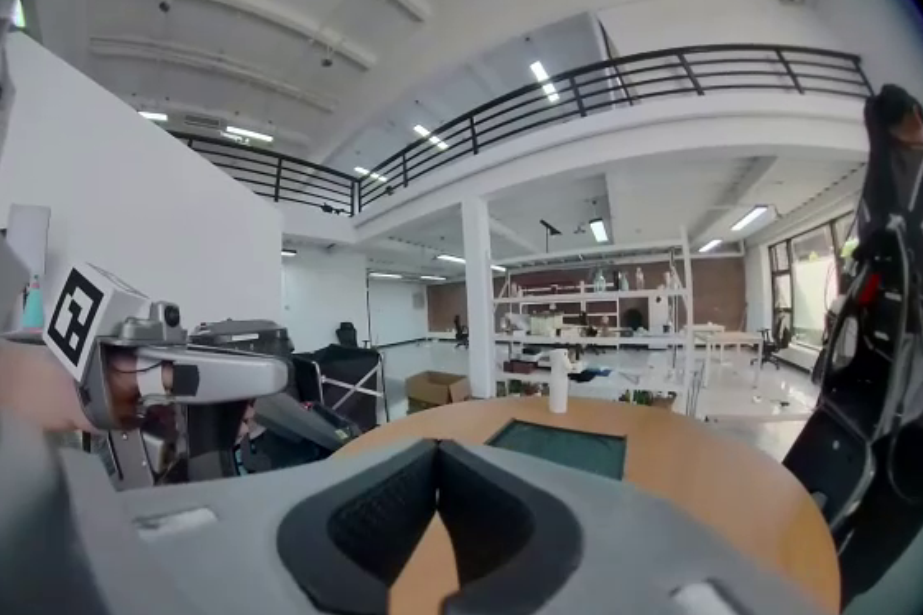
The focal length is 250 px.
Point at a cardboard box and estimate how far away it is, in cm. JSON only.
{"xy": [440, 390], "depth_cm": 251.4}
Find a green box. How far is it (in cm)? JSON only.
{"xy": [563, 446], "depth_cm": 40.4}
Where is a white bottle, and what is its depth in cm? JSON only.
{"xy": [558, 383], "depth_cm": 67.7}
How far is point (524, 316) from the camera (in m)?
2.664
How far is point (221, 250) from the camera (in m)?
1.416
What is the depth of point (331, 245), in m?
4.788
